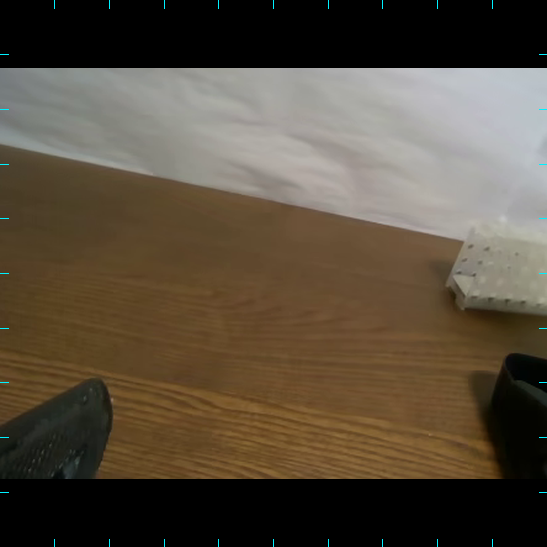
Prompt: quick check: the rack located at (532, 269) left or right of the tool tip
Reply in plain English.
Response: The answer is right.

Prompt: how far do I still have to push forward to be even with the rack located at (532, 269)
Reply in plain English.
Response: Approximately 342 mm.

